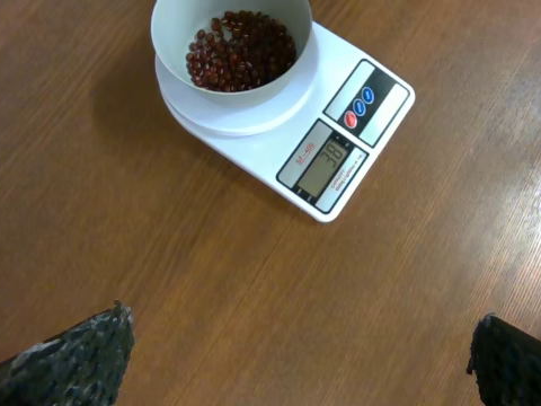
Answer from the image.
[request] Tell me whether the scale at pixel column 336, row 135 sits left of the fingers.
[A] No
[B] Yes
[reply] [A] No
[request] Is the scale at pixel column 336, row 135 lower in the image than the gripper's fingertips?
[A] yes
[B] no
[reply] [B] no
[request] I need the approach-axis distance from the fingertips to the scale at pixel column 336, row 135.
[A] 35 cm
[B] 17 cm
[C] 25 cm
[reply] [C] 25 cm
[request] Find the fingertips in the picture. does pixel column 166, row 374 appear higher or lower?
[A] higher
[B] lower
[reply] [B] lower
